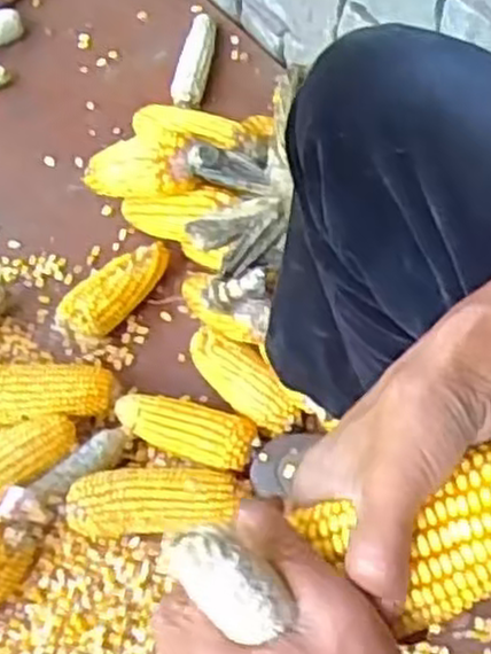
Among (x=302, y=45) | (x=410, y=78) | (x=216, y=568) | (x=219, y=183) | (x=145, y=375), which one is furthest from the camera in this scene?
(x=302, y=45)

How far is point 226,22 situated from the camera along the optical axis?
3.592ft

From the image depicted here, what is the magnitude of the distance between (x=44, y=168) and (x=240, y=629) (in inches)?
31.21

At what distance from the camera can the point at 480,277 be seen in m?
0.38

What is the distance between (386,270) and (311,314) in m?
0.18

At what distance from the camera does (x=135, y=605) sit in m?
0.76

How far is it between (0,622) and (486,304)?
578 millimetres

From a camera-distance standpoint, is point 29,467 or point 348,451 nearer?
point 348,451

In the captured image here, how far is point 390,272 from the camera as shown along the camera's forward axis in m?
0.40

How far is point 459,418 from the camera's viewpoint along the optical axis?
0.33m

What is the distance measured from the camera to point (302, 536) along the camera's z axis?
0.34 meters

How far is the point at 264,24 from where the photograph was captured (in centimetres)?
104.9

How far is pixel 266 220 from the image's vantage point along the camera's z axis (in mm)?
751

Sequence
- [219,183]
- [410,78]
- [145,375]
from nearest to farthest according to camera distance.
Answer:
[410,78]
[219,183]
[145,375]

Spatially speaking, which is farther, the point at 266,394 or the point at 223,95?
the point at 223,95

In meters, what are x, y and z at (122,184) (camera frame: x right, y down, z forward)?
(-0.121, -0.141, 0.847)

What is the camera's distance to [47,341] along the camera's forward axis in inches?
35.82

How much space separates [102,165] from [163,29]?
320mm

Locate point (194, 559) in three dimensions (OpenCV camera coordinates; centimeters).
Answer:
(-1.7, 7.8, 29.7)

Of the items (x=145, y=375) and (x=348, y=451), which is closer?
(x=348, y=451)

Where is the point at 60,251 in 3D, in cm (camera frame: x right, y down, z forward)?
(-20.3, -8.4, 95.9)

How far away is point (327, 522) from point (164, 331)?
0.58m

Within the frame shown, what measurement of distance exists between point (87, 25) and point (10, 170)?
233mm
